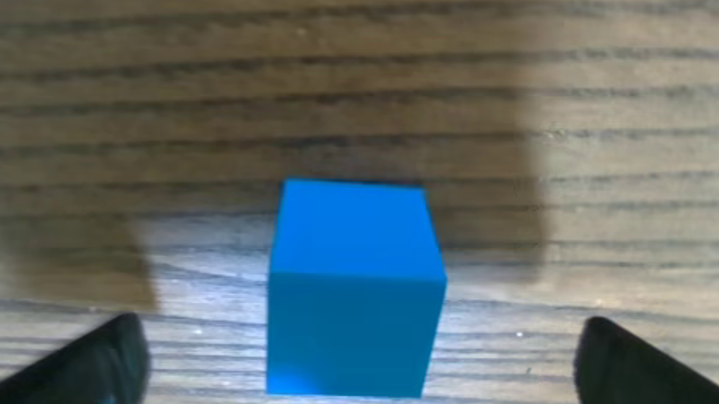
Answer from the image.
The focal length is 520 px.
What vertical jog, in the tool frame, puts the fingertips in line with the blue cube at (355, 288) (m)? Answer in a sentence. Offset is 0.024 metres up.
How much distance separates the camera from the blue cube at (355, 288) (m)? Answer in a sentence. That's 0.077 metres.
